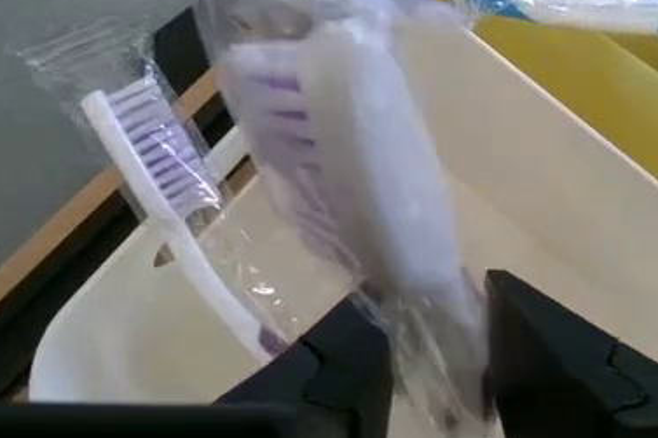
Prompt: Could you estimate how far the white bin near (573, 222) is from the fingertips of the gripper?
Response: approx 8.9 cm

